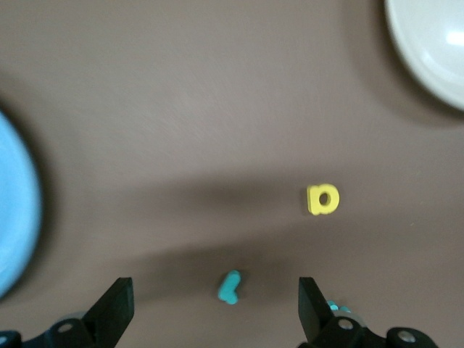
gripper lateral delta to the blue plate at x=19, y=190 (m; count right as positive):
-0.149
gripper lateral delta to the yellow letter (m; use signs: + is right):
0.080
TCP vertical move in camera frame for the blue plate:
up
